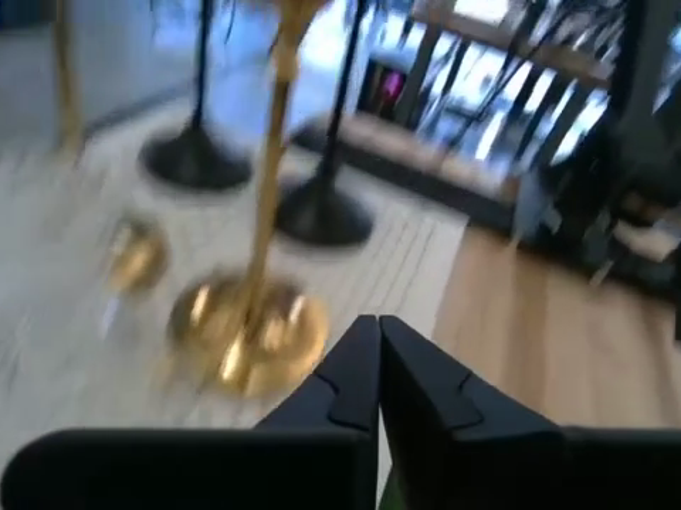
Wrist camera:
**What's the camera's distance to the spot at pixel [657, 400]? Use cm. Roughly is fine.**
46 centimeters.

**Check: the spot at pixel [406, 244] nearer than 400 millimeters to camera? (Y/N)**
Y.

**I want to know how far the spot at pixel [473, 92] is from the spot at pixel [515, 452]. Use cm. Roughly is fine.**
345 centimeters.

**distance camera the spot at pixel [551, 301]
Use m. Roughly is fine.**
0.54 meters.

